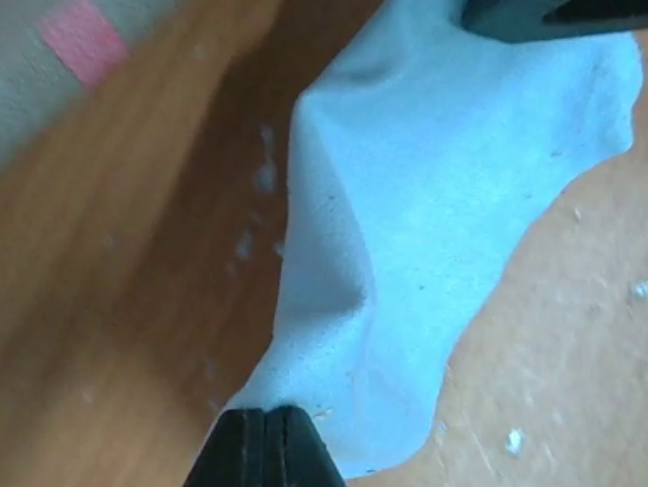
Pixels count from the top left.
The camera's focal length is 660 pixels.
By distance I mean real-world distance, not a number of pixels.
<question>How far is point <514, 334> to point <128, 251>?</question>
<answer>about 0.092 m</answer>
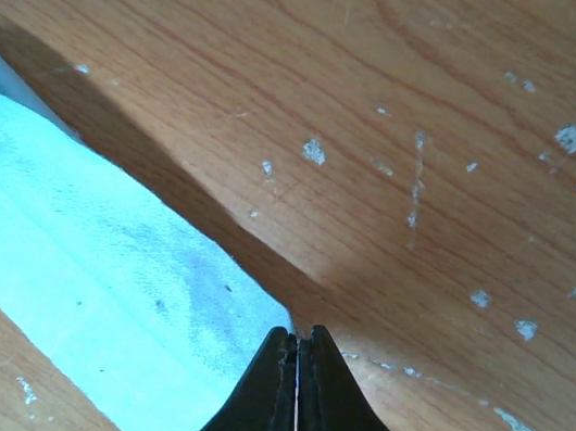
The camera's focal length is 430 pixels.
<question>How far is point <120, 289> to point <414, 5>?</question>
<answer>about 0.103 m</answer>
